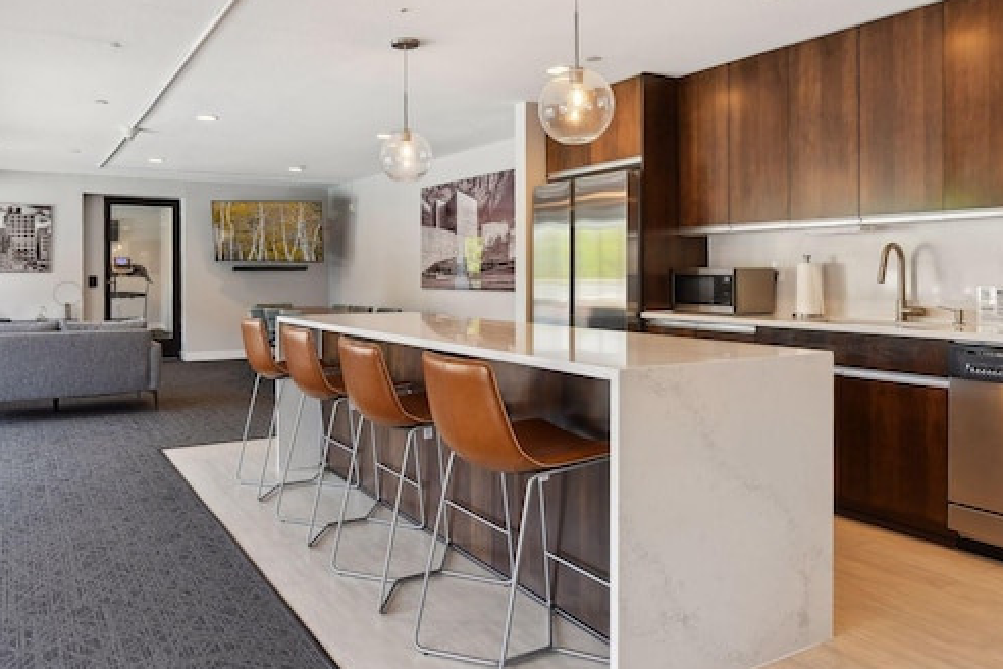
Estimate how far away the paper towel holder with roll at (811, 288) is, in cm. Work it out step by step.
Opposite edges: (809, 257), (809, 318)
True size ≈ 35.1 cm
Apparent size = 318 − 257 = 61 px
Focal length ≈ 750 px
Depth = focal length × true size ÷ apparent size = 750 × 35.1 ÷ 61 = 431.6 cm
